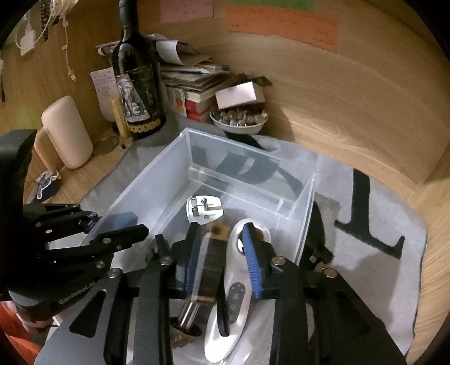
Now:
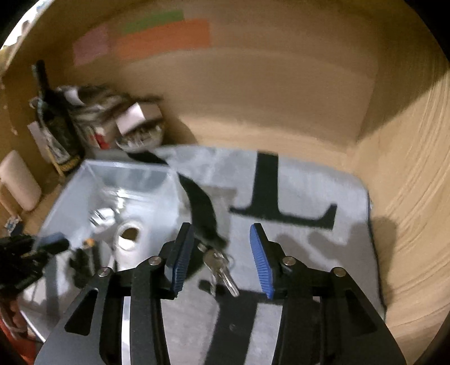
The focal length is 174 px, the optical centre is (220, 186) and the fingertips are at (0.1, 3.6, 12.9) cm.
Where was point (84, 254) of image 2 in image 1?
[167, 245]
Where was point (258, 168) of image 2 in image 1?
[355, 185]
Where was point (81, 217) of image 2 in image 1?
[159, 195]
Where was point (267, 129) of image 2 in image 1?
[363, 148]
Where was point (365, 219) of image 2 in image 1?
[420, 256]
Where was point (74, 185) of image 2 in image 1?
[164, 154]
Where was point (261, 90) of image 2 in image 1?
[370, 111]
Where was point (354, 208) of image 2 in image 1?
[415, 244]
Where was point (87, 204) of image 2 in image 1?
[171, 181]
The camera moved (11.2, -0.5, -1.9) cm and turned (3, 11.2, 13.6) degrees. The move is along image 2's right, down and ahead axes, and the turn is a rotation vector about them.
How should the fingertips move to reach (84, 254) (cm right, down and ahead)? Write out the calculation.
Same point in image 1: (167, 245)
Lens distortion: too large to triangulate
Depth by eye ~ 16.8 cm
Right of the camera ~ -18.4 cm
Down from the camera ~ 9.2 cm
Offset = (right, down, depth) - fingertips = (-18.4, 9.2, 16.8) - (0.1, 3.6, 12.9) = (-18.5, 5.6, 3.9) cm
Between the fingers? no
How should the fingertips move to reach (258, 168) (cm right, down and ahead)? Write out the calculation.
Same point in image 1: (355, 185)
Lens distortion: too large to triangulate
Depth by eye ~ 29.5 cm
Right of the camera ~ 6.6 cm
Down from the camera ~ -3.1 cm
Offset = (right, down, depth) - fingertips = (6.6, -3.1, 29.5) - (0.1, 3.6, 12.9) = (6.5, -6.7, 16.6) cm
Between the fingers? no
